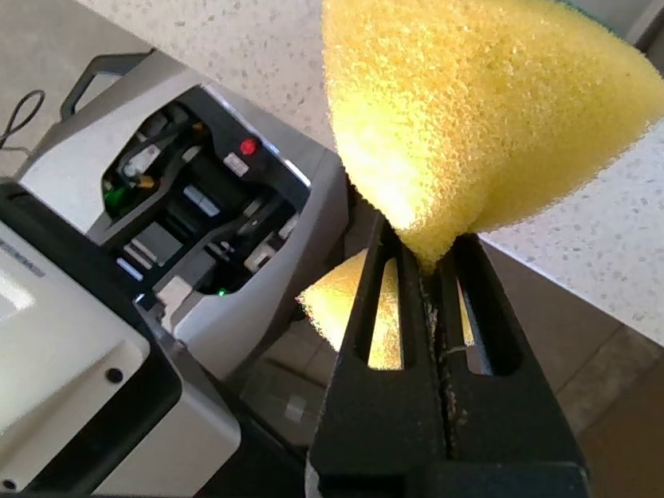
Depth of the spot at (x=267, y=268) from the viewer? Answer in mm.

999 millimetres.

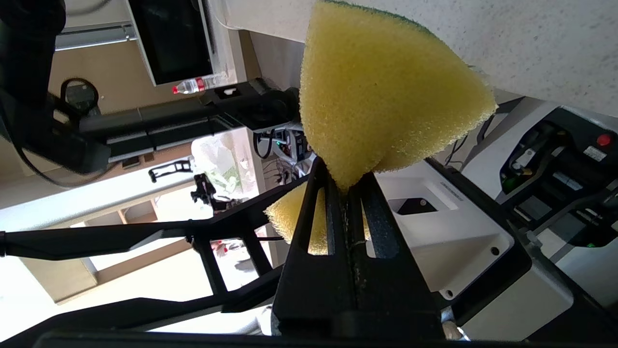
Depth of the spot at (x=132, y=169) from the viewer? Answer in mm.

3088 millimetres.

